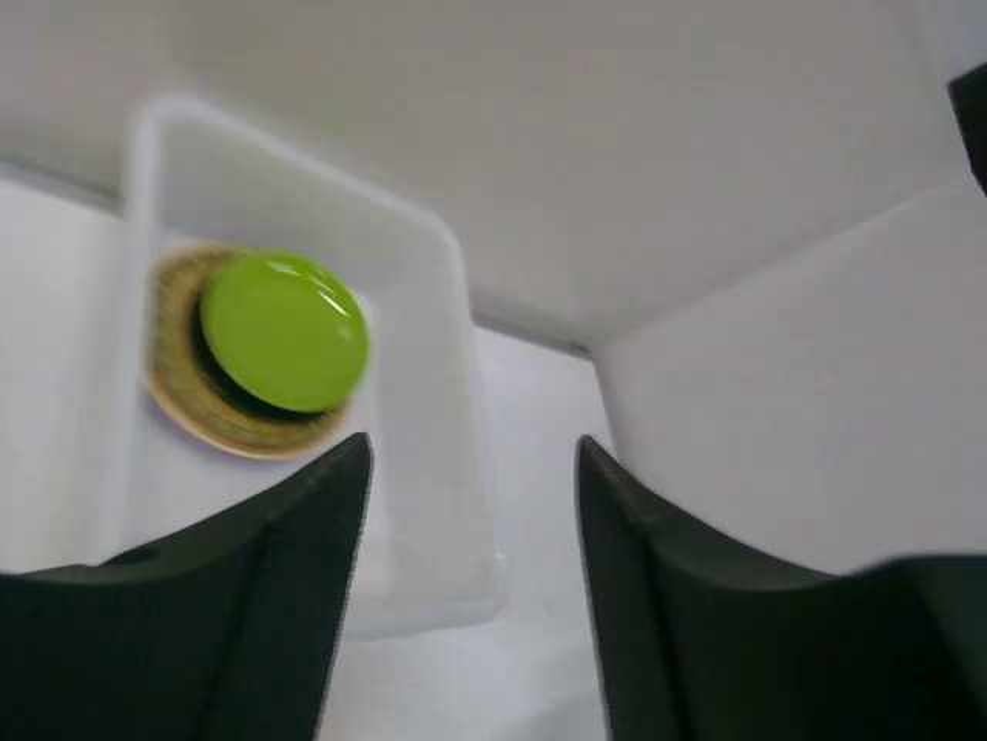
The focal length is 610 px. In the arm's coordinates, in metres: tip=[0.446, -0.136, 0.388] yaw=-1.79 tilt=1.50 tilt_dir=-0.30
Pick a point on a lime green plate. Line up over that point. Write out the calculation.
Lime green plate: pixel (286, 329)
Where the gripper would land: (46, 633)
Offset right in the picture ≈ 0.081 m
Offset up in the picture ≈ 0.257 m
Picture right, in the arm's axes = (cos(yaw), sin(yaw)) = (cos(-1.79), sin(-1.79)) = (-0.217, -0.976)
Picture up, in the arm's axes = (-sin(yaw), cos(yaw)) = (0.976, -0.217)
Move = offset right × picture right + offset up × picture up = 0.081 × (-0.217, -0.976) + 0.257 × (0.976, -0.217) = (0.233, -0.135) m
Target = tip + move = (0.446, -0.136) + (0.233, -0.135) = (0.679, -0.271) m
Distance to move = √(0.233² + (-0.135)²) = 0.269 m
Lined up already (within 0.02 m)? 0.269 ≥ 0.02, so no
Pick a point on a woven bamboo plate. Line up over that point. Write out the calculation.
Woven bamboo plate: pixel (232, 437)
Where the gripper would land: (46, 633)
Offset right in the picture ≈ 0.062 m
Offset up in the picture ≈ 0.144 m
Picture right, in the arm's axes = (cos(yaw), sin(yaw)) = (cos(-1.79), sin(-1.79)) = (-0.217, -0.976)
Picture up, in the arm's axes = (-sin(yaw), cos(yaw)) = (0.976, -0.217)
Move = offset right × picture right + offset up × picture up = 0.062 × (-0.217, -0.976) + 0.144 × (0.976, -0.217) = (0.127, -0.092) m
Target = tip + move = (0.446, -0.136) + (0.127, -0.092) = (0.573, -0.228) m
Distance to move = √(0.127² + (-0.092)²) = 0.157 m
Lined up already (within 0.02 m)? 0.157 ≥ 0.02, so no
